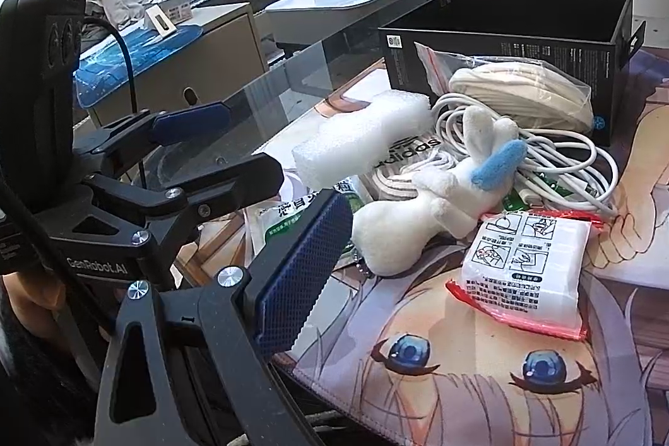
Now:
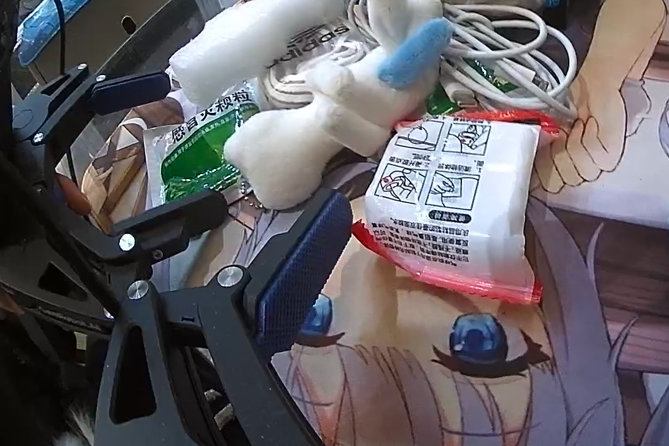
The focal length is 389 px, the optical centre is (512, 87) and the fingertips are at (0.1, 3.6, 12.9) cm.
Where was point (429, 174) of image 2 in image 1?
[512, 250]
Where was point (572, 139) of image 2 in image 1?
[614, 231]
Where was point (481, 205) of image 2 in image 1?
[549, 271]
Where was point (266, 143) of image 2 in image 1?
[382, 225]
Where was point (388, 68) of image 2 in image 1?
[478, 174]
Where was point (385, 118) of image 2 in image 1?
[475, 211]
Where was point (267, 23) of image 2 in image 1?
[378, 133]
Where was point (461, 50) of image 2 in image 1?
[532, 165]
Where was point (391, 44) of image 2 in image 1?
[480, 157]
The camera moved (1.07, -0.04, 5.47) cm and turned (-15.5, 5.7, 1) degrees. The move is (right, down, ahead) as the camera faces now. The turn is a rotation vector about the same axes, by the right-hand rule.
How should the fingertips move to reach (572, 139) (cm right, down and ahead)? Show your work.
Match in image 1: (614, 231)
Lens distortion: too large to triangulate
Estimated depth ≈ 15.5 cm
Right of the camera = (x - centre x) × depth / focal length = (572 - 512) × 15.5 / 389 = 2.4 cm
Down from the camera = (y - centre y) × depth / focal length = (139 - 87) × 15.5 / 389 = 2.1 cm
From the fingertips = (right, down, depth) - fingertips = (2.4, 2.1, 15.5) - (0.1, 3.6, 12.9) = (2.3, -1.5, 2.6) cm
Would closing now pinch that exact spot? no
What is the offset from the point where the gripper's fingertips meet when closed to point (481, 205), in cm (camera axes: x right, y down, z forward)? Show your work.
Match in image 1: (549, 271)
Lens distortion: too large to triangulate
Estimated depth ≈ 10.6 cm
Right of the camera = (x - centre x) × depth / focal length = (481 - 512) × 10.6 / 389 = -0.8 cm
Down from the camera = (y - centre y) × depth / focal length = (205 - 87) × 10.6 / 389 = 3.2 cm
From the fingertips = (right, down, depth) - fingertips = (-0.8, 3.2, 10.6) - (0.1, 3.6, 12.9) = (-0.9, -0.4, -2.3) cm
Would closing now pinch that exact spot? yes
